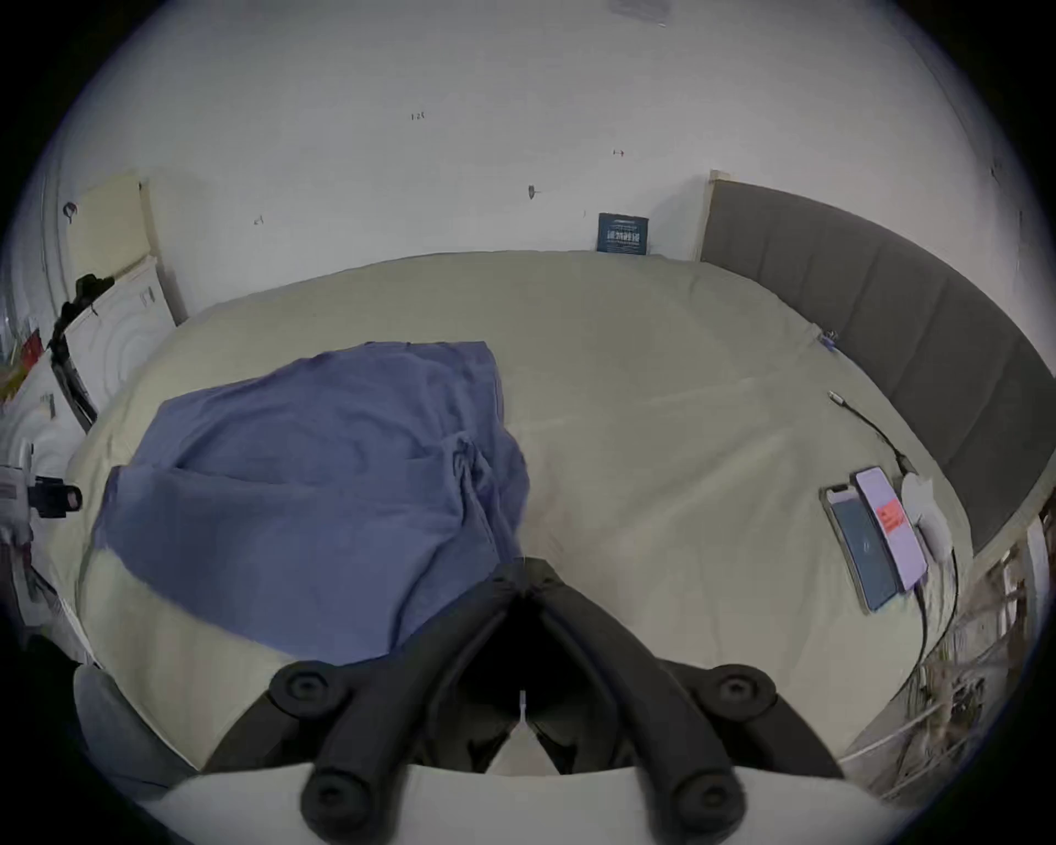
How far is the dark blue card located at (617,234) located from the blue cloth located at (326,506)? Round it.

Roughly 108 centimeters

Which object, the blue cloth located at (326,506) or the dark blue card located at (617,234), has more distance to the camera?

The dark blue card

